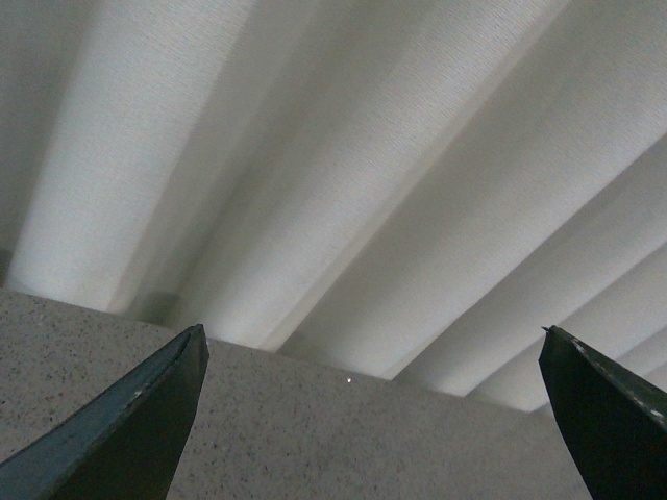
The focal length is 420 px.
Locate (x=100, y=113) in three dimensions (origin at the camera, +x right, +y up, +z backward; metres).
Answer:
(-0.132, 0.082, -0.235)

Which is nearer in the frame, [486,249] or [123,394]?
[123,394]

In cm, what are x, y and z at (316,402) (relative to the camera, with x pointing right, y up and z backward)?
(-1.5, -13.8, -39.2)

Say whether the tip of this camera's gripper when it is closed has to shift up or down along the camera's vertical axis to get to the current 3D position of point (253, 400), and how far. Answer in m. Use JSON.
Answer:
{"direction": "down", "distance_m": 0.101}

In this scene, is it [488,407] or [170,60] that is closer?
[170,60]

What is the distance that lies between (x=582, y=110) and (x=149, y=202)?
1.056 ft

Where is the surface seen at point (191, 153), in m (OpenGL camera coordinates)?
(-0.088, 0.064, -0.259)

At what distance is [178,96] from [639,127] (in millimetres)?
325

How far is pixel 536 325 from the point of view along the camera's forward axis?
1.546ft

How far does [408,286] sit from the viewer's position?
408mm

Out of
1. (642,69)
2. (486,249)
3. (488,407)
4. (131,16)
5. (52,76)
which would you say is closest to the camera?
(131,16)

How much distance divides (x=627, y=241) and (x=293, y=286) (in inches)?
13.33

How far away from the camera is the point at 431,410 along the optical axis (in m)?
0.49

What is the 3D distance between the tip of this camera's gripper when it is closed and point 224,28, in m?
0.19

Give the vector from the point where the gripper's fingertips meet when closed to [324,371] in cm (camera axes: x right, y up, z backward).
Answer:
(-1.7, -9.9, -33.2)

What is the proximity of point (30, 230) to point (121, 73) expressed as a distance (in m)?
0.14

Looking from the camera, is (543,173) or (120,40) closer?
(120,40)

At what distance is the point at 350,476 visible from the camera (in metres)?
0.35

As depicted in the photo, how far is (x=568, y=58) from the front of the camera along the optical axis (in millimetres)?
302

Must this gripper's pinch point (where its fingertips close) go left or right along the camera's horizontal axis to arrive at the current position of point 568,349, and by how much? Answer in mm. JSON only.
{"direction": "right", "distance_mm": 43}

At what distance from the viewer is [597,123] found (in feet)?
1.03

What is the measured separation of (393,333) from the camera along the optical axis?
0.43 metres

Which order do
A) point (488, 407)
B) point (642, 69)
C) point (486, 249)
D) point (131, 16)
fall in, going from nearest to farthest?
point (131, 16)
point (642, 69)
point (486, 249)
point (488, 407)

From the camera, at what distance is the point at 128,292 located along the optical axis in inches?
12.86

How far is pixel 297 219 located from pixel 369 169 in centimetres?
6.9

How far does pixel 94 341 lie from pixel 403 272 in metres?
0.27

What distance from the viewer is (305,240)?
1.064 feet
